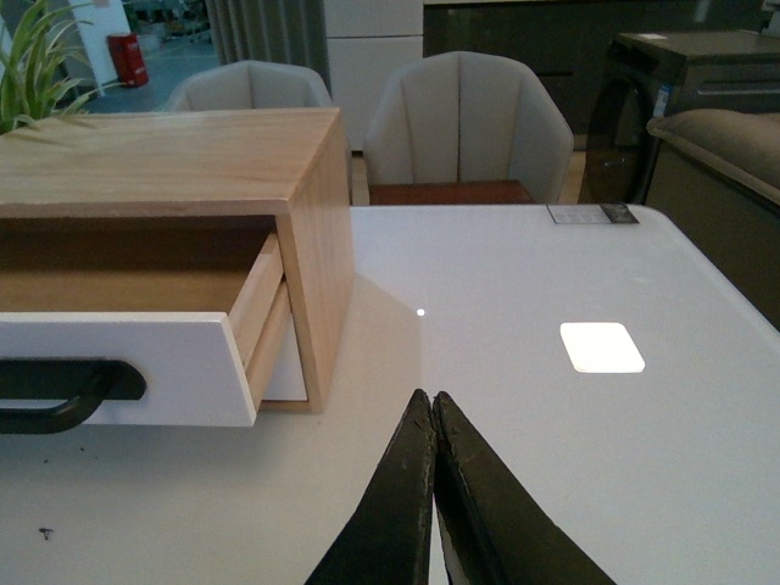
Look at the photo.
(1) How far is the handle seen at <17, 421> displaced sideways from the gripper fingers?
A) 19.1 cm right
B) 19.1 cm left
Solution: B
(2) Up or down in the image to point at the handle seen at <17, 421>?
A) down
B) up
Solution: A
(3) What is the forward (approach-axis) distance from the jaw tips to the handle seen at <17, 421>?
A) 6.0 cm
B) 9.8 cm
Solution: B
